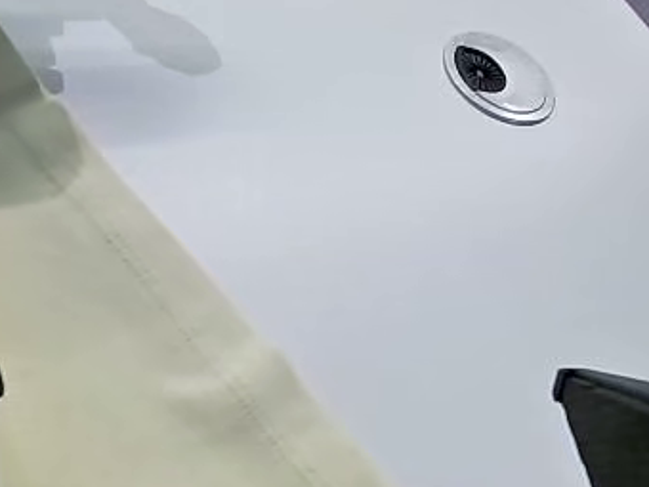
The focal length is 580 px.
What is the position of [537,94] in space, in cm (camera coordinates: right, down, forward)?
(10.3, -7.0, 30.8)

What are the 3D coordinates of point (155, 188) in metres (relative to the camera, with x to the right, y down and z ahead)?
(-0.061, -0.020, 0.211)

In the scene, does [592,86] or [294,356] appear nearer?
[294,356]

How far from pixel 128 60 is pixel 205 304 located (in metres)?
0.115

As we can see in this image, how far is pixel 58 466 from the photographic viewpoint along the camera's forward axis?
0.146 meters

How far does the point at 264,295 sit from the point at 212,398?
4.3cm

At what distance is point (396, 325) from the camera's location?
208mm

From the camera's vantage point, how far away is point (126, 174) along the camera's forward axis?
211 mm

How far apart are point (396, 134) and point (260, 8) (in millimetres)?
87

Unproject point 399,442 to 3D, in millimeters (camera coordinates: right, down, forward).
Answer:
(24, 63, 180)

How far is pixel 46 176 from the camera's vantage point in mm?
200

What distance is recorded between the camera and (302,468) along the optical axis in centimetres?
16.5

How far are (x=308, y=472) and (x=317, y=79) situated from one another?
0.571 ft

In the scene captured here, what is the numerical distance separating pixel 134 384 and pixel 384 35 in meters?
0.212

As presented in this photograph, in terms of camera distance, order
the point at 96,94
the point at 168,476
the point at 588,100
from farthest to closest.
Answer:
the point at 588,100, the point at 96,94, the point at 168,476

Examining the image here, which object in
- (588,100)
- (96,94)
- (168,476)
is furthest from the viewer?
(588,100)

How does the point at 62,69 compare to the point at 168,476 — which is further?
the point at 62,69

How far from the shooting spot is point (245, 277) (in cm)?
20.0

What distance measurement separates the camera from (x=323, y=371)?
18.8 centimetres

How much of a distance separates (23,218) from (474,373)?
0.162m

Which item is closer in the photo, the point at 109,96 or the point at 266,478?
the point at 266,478

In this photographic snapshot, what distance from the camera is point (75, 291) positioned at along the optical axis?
0.179 meters

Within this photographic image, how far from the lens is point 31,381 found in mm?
158
